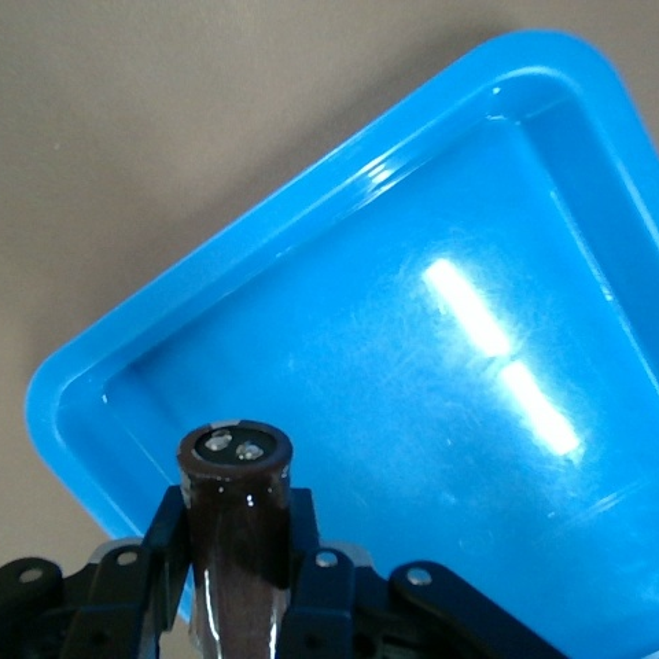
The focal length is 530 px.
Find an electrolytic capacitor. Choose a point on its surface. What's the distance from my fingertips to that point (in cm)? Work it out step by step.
Where the fingertips would meet: pixel (238, 536), depth ~ 16.4 cm
Electrolytic capacitor: pixel (235, 460), depth ~ 13.1 cm
Ahead = object depth - fingertip depth = 13.1 - 16.4 = -3.3 cm
Right of the fingertips ~ 0.1 cm
Down from the fingertips ~ -3.1 cm
Straight-line distance = sqrt(ahead**2 + right**2 + down**2) = sqrt((-3.3)**2 + 0.1**2 + (-3.1)**2) = 4.5 cm
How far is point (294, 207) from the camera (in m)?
0.192
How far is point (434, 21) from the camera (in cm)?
20.1
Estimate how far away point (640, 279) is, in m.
0.208
